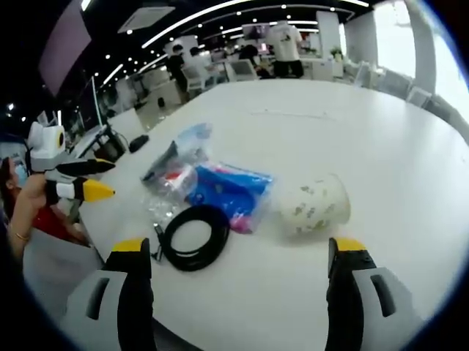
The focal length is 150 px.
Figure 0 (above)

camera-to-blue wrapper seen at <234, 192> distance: 239 mm
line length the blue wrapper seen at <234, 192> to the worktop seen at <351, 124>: 390 mm
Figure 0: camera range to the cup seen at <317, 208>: 150 mm
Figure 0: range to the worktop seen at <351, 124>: 345 mm
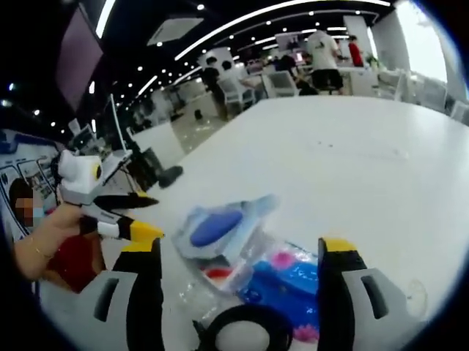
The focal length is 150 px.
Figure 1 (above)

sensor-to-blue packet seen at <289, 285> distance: 131 mm
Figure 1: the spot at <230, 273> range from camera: 150 mm
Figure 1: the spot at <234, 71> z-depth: 2430 mm
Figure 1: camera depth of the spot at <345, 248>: 72 mm
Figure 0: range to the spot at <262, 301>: 130 mm
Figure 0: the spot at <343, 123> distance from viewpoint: 357 mm
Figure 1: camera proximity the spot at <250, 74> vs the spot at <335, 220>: The spot at <335, 220>
